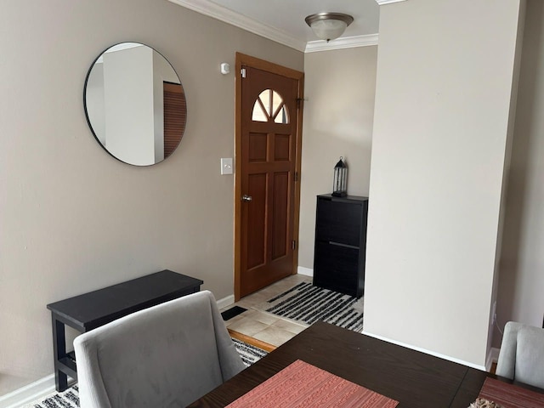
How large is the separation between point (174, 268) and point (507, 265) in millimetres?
2207

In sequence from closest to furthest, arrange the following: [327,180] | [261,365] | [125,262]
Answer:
[261,365], [125,262], [327,180]

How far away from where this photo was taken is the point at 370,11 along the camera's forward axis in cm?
296

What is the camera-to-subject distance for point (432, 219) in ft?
8.20

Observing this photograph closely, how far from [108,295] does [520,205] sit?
8.24 feet

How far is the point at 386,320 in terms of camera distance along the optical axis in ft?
8.95

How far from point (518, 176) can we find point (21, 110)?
2795 millimetres

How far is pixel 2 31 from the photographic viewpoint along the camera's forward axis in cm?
190

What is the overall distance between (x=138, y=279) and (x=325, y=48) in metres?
2.64

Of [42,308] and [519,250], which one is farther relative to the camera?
[519,250]

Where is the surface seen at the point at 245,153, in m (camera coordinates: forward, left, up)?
(3.42, 0.22, 0.42)

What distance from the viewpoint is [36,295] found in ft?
7.00

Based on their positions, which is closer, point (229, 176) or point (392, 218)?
point (392, 218)

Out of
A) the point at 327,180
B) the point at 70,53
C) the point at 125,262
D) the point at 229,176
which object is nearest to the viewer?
the point at 70,53

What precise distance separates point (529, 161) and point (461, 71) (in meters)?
0.71

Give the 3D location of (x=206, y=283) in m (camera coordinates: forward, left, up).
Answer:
(3.20, 0.50, -0.61)

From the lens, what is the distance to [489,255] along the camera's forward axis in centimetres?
234

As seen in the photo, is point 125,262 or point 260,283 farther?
point 260,283

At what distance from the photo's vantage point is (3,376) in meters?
2.06

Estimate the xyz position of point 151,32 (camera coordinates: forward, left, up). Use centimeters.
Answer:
(256, 74, 106)

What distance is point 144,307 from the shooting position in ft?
7.45

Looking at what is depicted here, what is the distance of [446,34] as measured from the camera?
236 centimetres

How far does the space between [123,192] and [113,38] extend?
0.89 meters
